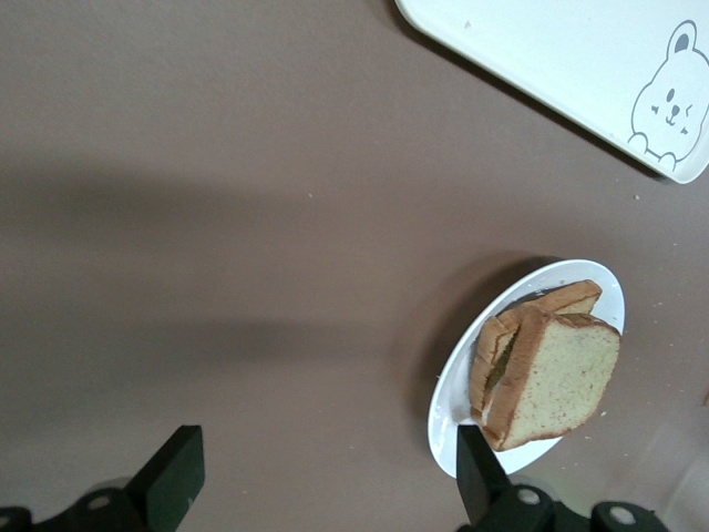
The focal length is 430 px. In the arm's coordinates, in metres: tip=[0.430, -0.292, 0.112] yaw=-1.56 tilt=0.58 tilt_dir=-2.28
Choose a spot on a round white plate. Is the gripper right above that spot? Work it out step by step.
Round white plate: pixel (449, 412)
Where the gripper would land: (255, 299)
Error right in the picture ≈ 0.142 m
Error up in the picture ≈ -0.138 m
Picture right, in the arm's axes = (cos(yaw), sin(yaw)) = (cos(-1.56), sin(-1.56)) = (0.011, -1.000)
Picture up, in the arm's axes = (-sin(yaw), cos(yaw)) = (1.000, 0.011)
Move = error right · picture right + error up · picture up = 0.142 · (0.011, -1.000) + (-0.138) · (1.000, 0.011) = (-0.136, -0.144) m
Target = tip + move = (0.430, -0.292) + (-0.136, -0.144) = (0.294, -0.436) m
Length of the move = √((-0.136)² + (-0.144)²) = 0.198 m
Lined up (within 0.02 m)? 0.198 ≥ 0.02, so no
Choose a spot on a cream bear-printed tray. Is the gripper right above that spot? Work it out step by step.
Cream bear-printed tray: pixel (622, 67)
Where the gripper would land: (255, 299)
Error right in the picture ≈ 0.291 m
Error up in the picture ≈ 0.122 m
Picture right, in the arm's axes = (cos(yaw), sin(yaw)) = (cos(-1.56), sin(-1.56)) = (0.011, -1.000)
Picture up, in the arm's axes = (-sin(yaw), cos(yaw)) = (1.000, 0.011)
Move = error right · picture right + error up · picture up = 0.291 · (0.011, -1.000) + 0.122 · (1.000, 0.011) = (0.125, -0.290) m
Target = tip + move = (0.430, -0.292) + (0.125, -0.290) = (0.555, -0.582) m
Length of the move = √(0.125² + (-0.290)²) = 0.316 m
Lined up (within 0.02 m)? 0.316 ≥ 0.02, so no
